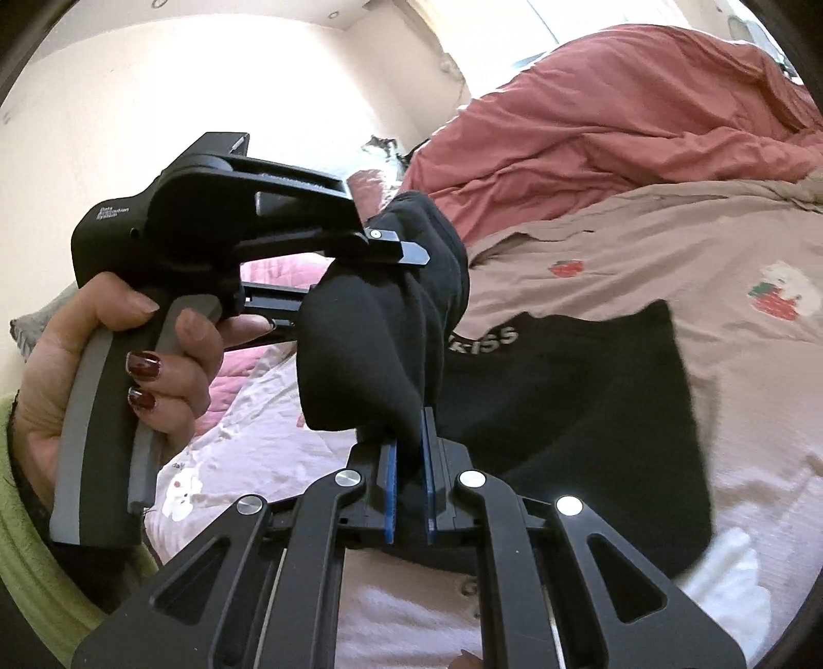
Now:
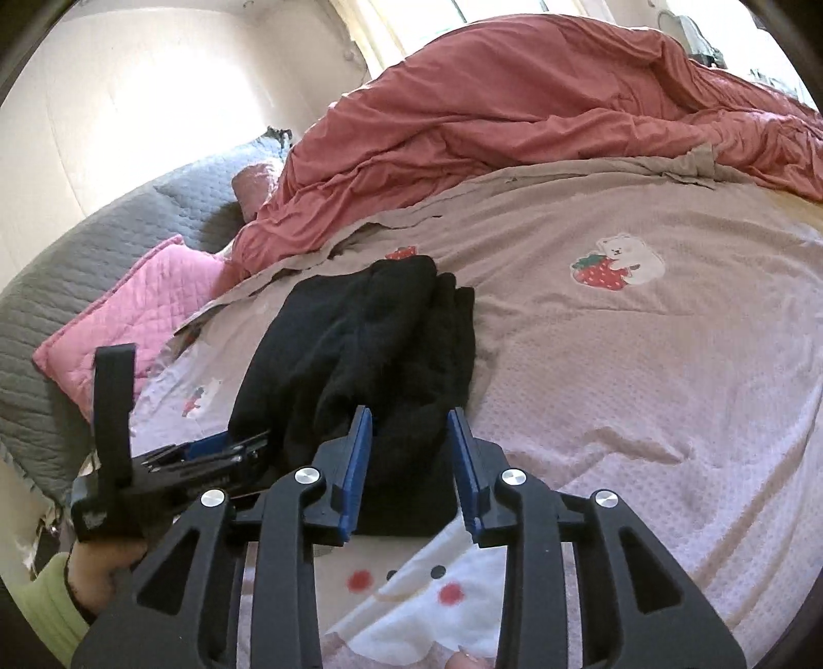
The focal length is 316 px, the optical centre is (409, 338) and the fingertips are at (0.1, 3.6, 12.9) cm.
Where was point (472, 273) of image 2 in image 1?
[652, 293]
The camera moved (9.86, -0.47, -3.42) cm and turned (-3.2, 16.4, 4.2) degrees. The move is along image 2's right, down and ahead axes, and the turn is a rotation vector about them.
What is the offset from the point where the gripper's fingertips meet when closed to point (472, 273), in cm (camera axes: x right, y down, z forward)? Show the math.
Same point in image 1: (652, 293)
Lens distortion: too large to triangulate
Depth ≈ 34.1 cm
Right of the camera ≈ 7.0 cm
Down from the camera ≈ -7.3 cm
Offset = (right, down, depth) − fingertips = (7.0, -7.3, 34.1) − (0.1, 3.6, 12.9) = (6.9, -10.9, 21.2) cm
Would the fingertips close on that exact spot? no
